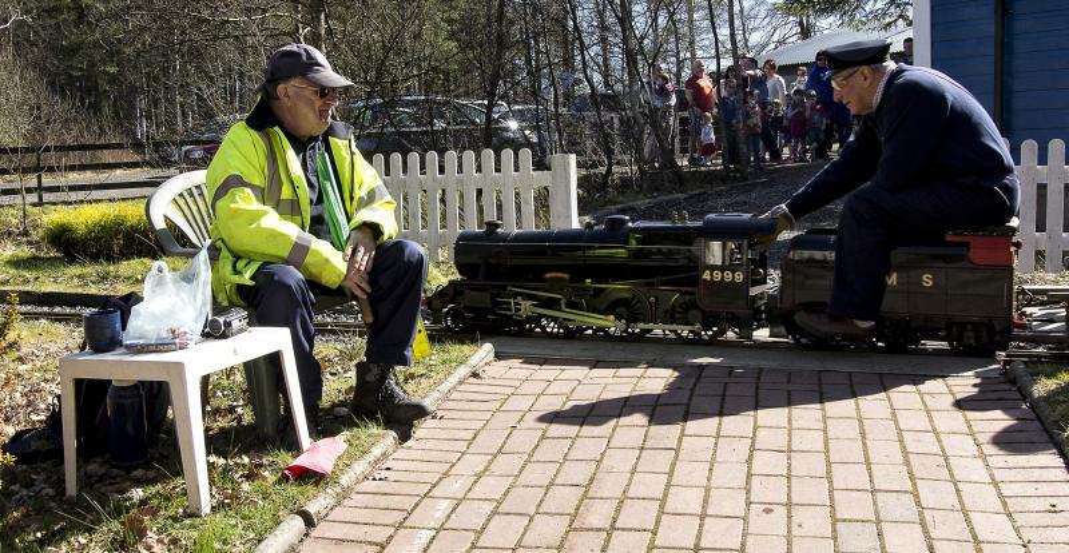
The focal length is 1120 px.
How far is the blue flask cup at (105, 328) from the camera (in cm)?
397.3
